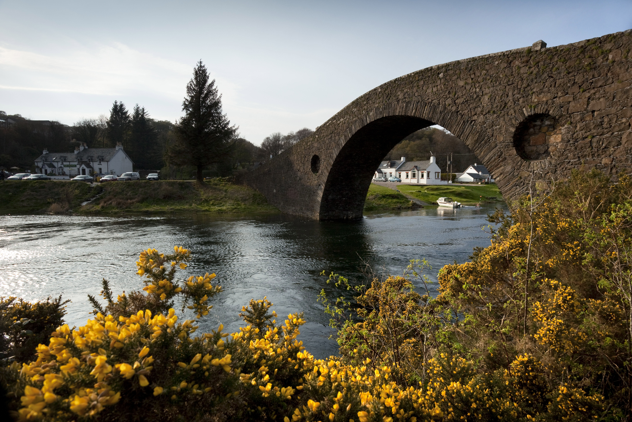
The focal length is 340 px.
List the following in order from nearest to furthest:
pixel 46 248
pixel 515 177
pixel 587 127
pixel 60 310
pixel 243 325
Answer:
1. pixel 60 310
2. pixel 243 325
3. pixel 587 127
4. pixel 515 177
5. pixel 46 248

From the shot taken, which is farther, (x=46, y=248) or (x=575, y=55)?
(x=46, y=248)

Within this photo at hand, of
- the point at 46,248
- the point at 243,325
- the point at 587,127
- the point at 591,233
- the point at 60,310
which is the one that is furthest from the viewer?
the point at 46,248

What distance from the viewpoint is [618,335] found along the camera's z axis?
2.71 meters

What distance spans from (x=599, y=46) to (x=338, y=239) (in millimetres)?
9836

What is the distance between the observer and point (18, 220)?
19281 millimetres

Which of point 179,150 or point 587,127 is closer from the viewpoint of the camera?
point 587,127

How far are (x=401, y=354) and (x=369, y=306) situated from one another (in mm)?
2547

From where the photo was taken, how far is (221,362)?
55.6 inches

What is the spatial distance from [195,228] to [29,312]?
14923 mm

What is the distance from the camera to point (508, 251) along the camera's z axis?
480cm

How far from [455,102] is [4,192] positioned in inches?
1244

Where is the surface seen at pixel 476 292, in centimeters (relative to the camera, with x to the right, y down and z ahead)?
(219, 110, 468)

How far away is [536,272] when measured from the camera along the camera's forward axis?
3971 millimetres

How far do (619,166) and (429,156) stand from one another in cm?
5725

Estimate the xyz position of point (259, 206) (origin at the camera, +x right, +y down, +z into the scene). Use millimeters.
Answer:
(-4356, -352, 26469)

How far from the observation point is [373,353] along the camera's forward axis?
3.38m

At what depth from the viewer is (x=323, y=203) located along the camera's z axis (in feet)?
64.5

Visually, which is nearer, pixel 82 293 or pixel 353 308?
pixel 353 308

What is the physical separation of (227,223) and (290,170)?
19.1ft

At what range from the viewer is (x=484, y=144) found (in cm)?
905

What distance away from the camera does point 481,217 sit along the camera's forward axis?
20.7 metres

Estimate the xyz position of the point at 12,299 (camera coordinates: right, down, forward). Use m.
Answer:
(-2.61, 0.76, 2.97)
